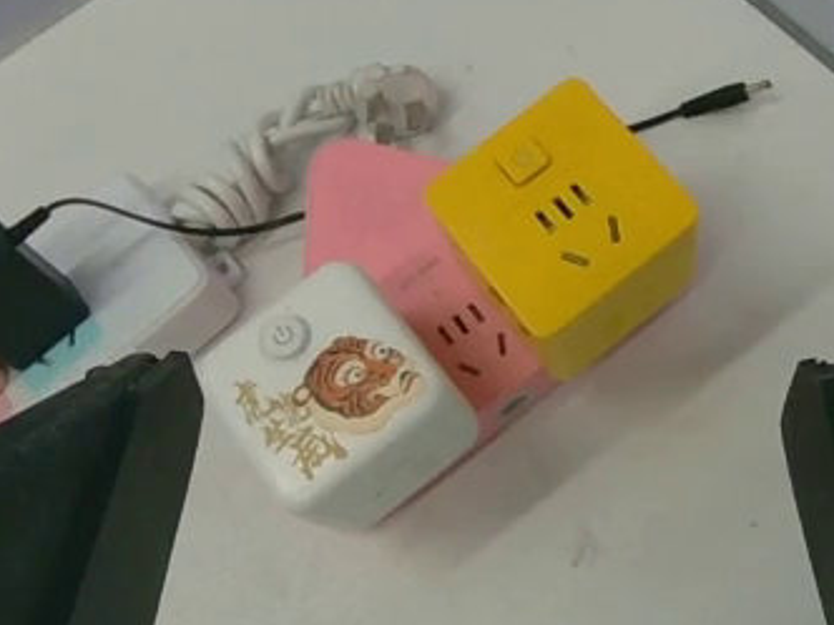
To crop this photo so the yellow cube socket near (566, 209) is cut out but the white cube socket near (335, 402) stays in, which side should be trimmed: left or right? right
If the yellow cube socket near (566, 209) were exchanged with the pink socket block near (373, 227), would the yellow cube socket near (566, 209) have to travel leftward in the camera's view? yes
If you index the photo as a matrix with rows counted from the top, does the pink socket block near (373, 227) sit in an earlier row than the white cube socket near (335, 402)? yes
